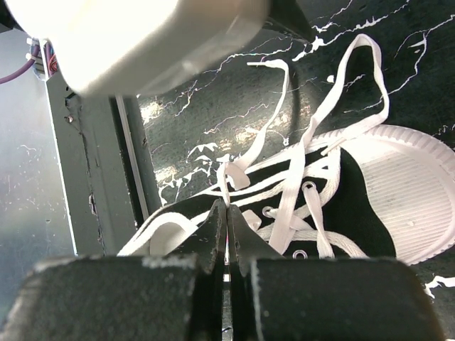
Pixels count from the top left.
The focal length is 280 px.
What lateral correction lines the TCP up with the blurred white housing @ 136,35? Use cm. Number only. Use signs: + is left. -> 1.4
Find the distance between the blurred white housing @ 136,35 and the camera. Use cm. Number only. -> 4.6
